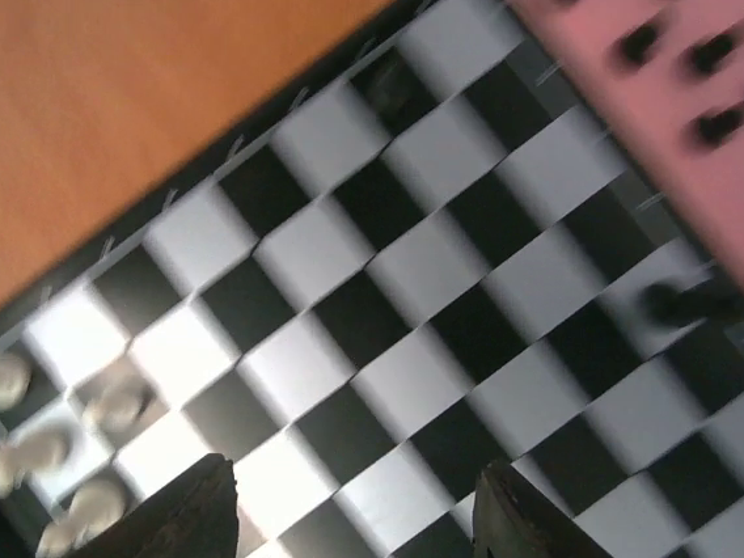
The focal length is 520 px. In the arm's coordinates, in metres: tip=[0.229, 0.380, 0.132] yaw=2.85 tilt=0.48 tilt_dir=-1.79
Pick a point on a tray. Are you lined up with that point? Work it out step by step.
Tray: pixel (642, 117)
Going straight down, the gripper lands at: (372, 402)
Gap right in the image ≈ 0.108 m
Gap up in the image ≈ 0.116 m
Image right, in the arm's axes = (cos(yaw), sin(yaw)) = (cos(2.85), sin(2.85)) = (-0.958, 0.287)
Image up, in the arm's axes = (-sin(yaw), cos(yaw)) = (-0.287, -0.958)
Move = gap right × image right + gap up × image up = 0.108 × (-0.958, 0.287) + 0.116 × (-0.287, -0.958) = (-0.137, -0.080) m
Target = tip + move = (0.229, 0.380) + (-0.137, -0.080) = (0.092, 0.300) m
Distance to move = √((-0.137)² + (-0.080)²) = 0.159 m
Lined up (within 0.02 m)? 0.159 ≥ 0.02, so no
